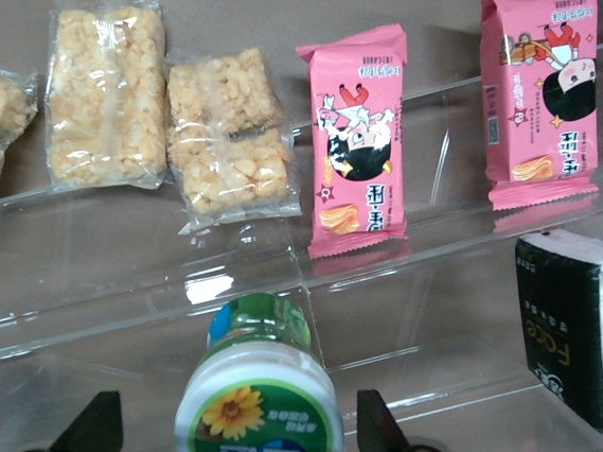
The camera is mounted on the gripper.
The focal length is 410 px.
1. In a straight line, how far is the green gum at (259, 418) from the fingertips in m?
Roughly 0.029m.
